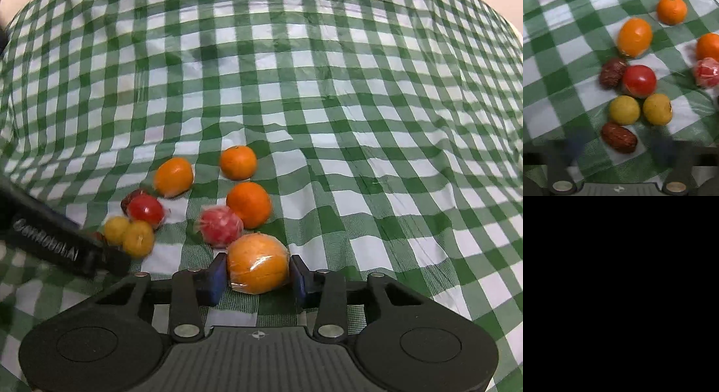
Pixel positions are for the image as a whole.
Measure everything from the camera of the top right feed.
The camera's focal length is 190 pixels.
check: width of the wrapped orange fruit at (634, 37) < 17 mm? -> no
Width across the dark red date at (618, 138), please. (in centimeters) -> about 2.0 cm
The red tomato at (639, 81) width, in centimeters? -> about 3.1 cm
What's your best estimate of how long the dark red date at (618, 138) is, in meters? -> about 0.033 m
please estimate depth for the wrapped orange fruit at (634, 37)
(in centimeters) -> about 18.1 cm
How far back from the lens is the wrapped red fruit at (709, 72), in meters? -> about 0.168 m
